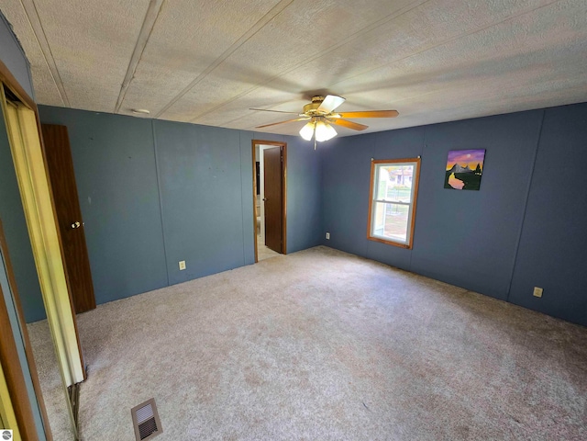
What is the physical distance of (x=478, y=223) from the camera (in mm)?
3145

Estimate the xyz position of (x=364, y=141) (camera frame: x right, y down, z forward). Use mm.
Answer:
(1253, -1383, 4238)

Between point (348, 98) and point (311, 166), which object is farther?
point (311, 166)

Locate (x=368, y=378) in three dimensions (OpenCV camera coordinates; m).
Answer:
(0.59, 1.25, 1.91)

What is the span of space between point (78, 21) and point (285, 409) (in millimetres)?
2445

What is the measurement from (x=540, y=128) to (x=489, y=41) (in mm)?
2158

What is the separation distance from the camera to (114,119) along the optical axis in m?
2.77

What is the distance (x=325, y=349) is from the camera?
2211 millimetres

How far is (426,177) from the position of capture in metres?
3.57

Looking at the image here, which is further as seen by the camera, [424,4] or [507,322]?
[507,322]

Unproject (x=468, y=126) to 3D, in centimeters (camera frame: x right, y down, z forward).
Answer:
(226, -121, 310)

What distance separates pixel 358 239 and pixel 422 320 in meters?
2.09

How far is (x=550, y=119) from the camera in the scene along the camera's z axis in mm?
2559

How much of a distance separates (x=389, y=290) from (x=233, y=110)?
3004 mm

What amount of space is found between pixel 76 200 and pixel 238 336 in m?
2.27

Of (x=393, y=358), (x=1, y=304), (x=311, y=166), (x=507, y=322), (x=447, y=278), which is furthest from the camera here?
(x=311, y=166)

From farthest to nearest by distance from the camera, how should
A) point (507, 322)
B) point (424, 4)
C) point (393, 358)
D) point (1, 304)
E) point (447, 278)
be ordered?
point (447, 278)
point (507, 322)
point (393, 358)
point (424, 4)
point (1, 304)

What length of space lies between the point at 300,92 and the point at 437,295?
300 centimetres

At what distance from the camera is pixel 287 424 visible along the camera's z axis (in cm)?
156

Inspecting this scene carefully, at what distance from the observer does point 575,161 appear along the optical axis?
8.12 feet

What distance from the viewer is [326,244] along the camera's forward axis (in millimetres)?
5254

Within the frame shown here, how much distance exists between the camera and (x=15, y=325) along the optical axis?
88cm

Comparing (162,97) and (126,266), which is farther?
(126,266)
